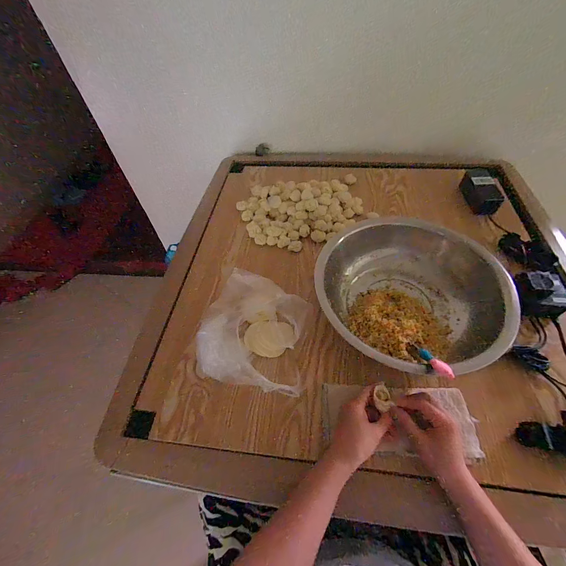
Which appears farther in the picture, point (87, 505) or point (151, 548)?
point (151, 548)

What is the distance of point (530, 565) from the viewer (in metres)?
0.32

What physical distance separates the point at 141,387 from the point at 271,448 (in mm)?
262

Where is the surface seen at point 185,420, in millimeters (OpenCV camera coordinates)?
(-163, 230, 476)

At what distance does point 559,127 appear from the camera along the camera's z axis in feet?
3.71

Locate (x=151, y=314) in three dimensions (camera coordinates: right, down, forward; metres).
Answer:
(-0.295, 0.070, 0.636)

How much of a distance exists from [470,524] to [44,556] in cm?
52.8

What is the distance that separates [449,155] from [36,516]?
149.9cm

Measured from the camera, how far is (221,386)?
1.659 feet

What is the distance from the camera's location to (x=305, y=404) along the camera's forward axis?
0.48 meters

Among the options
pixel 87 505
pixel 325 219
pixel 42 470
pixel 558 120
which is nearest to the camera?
pixel 42 470

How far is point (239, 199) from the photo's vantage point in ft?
2.73

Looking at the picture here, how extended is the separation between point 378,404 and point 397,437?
0.05 meters

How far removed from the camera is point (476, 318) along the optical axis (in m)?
0.50

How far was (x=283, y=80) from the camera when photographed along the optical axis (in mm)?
940

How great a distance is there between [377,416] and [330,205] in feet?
1.67

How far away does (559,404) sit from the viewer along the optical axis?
447 millimetres

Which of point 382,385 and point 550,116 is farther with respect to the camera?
point 550,116

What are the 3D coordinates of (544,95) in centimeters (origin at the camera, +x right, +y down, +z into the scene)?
(102.7, -73.9, 111.5)

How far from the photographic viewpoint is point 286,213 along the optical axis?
2.439 feet

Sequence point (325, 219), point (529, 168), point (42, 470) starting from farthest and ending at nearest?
point (529, 168), point (325, 219), point (42, 470)

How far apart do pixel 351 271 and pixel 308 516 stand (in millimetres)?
427

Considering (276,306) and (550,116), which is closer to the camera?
(276,306)
